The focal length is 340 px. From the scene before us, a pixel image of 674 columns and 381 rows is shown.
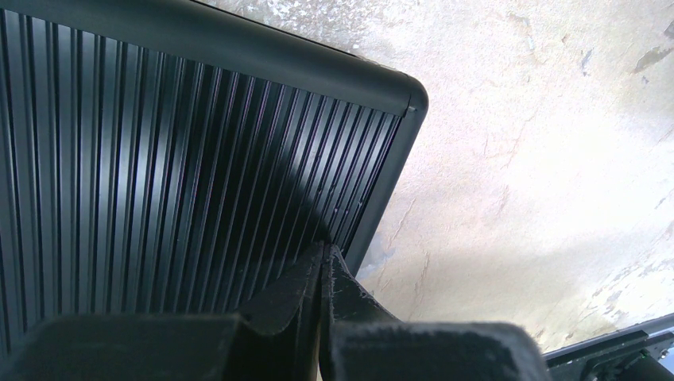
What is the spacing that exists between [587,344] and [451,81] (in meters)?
0.494

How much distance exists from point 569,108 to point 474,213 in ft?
0.333

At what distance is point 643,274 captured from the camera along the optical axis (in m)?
0.433

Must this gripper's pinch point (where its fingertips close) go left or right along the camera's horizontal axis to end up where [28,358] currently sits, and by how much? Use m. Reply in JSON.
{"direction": "left", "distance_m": 0.021}

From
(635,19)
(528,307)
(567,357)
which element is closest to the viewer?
(635,19)

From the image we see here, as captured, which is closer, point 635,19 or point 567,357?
point 635,19

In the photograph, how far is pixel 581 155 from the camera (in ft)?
0.909

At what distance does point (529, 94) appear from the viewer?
228 millimetres

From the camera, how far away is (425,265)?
0.922 feet

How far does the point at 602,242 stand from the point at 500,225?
16.3 cm

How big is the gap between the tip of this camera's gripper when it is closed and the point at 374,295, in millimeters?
147

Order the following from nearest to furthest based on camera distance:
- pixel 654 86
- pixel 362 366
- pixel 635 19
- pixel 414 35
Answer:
pixel 362 366 → pixel 414 35 → pixel 635 19 → pixel 654 86

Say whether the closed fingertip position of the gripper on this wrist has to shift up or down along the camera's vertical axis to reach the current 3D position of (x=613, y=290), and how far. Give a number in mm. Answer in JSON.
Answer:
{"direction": "down", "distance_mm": 99}

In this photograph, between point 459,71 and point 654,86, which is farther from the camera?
point 654,86

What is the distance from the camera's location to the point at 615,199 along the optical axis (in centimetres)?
32.6

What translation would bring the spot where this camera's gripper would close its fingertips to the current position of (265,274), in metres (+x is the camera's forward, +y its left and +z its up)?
(0.003, 0.026, -0.011)

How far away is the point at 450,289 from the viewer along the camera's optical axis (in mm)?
309

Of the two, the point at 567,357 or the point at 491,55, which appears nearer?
the point at 491,55

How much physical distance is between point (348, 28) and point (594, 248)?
1.159ft

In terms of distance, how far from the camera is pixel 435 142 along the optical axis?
0.728ft

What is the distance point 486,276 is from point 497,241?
0.134 feet

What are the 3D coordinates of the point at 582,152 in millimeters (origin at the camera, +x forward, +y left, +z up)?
(275, -196, 33)

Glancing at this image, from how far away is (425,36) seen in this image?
0.184 m

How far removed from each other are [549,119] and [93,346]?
0.283 meters

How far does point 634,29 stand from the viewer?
0.753ft

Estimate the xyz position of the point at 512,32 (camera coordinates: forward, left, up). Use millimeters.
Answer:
(200, -101, 96)

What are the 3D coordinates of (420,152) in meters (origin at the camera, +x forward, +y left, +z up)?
(0.222, -0.050, 0.026)
